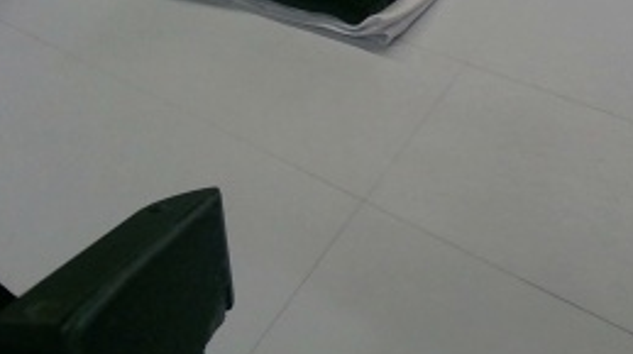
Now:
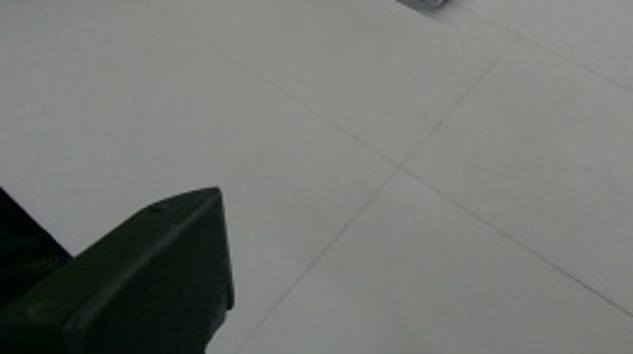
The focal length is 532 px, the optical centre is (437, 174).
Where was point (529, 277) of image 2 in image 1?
[495, 290]
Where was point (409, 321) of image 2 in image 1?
[384, 347]
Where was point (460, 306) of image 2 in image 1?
[432, 327]
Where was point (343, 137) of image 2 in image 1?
[308, 179]
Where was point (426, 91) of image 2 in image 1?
[383, 125]
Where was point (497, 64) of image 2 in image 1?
[448, 92]
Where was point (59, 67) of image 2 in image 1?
[31, 144]
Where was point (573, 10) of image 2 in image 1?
[515, 34]
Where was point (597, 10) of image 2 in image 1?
[538, 31]
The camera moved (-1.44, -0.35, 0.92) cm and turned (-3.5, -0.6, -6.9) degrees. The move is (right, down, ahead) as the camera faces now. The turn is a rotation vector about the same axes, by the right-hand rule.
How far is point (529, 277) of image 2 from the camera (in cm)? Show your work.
Match in image 1: (495, 290)
Lens distortion: small
Corrected for the turn = (495, 290) rotated by (3.5, 0.6, 6.9) degrees = (488, 263)
Disparity in x = 488 - 529 = -41 px
Pixels from centre = 488 - 437 = 51 px
Depth = (focal length * move right - pixels from centre * move ahead) / disparity = (532 * (-1.44) - 51 * 0.92) / (-41) = (-766.08 - 46.92) / (-41) = -813 / (-41) = 19.8 cm
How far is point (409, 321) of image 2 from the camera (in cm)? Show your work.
Match in image 1: (384, 347)
Lens distortion: small
Corrected for the turn = (384, 347) rotated by (3.5, 0.6, 6.9) degrees = (372, 305)
Disparity in x = 372 - 409 = -37 px
Pixels from centre = 372 - 437 = -65 px
Depth = (focal length * move right - pixels from centre * move ahead) / disparity = (532 * (-1.44) - (-65) * 0.92) / (-37) = (-766.08 - (-59.8)) / (-37) = -706.28 / (-37) = 19.1 cm
